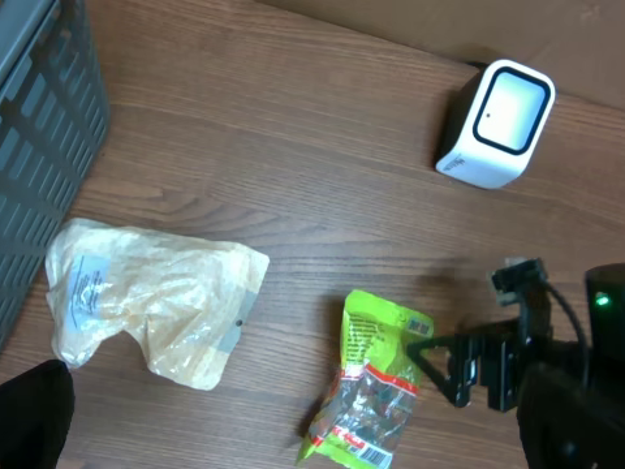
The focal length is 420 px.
Tell me how far into the scene the surface at (453,259) sits, measured from the camera. [inches] Leave out the unit.
21
What distance is the surface at (371,250) from the camera at, in inches? Leave out the unit.
20
Where along the depth axis is the surface at (485,84), counting from the camera, in inches? Leave out the unit.
19
